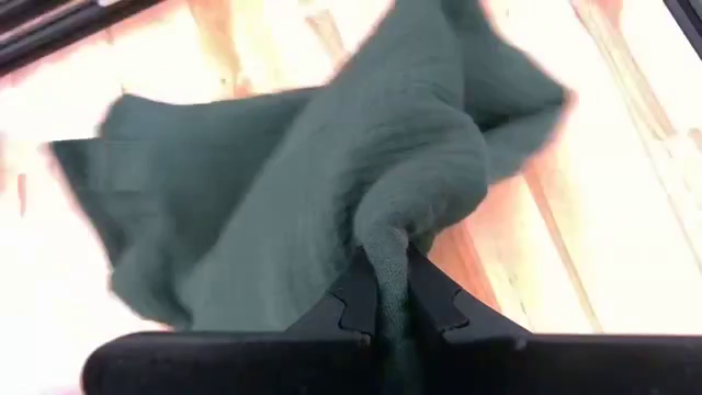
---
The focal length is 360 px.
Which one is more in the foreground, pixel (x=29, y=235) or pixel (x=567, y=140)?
pixel (x=567, y=140)
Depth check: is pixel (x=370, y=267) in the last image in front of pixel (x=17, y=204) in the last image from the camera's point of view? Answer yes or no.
yes
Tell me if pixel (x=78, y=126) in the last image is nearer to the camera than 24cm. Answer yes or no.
no
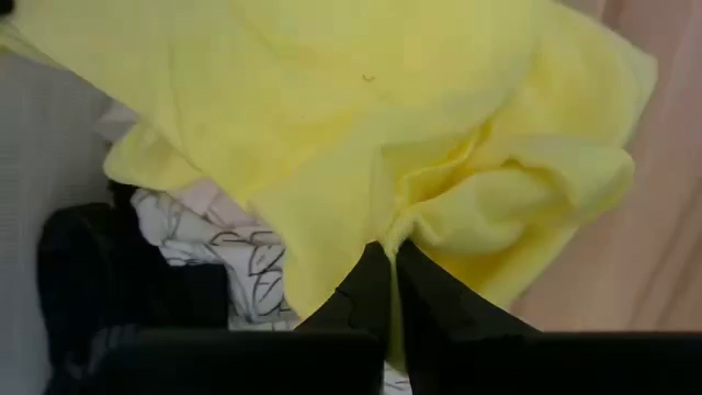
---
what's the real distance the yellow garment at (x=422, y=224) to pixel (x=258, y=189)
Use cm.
8
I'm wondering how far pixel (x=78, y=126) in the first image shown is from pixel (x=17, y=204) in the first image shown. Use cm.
9
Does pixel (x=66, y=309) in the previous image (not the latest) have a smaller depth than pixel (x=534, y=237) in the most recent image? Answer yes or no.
no
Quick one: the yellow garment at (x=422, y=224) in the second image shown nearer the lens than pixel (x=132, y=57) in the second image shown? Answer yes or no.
yes
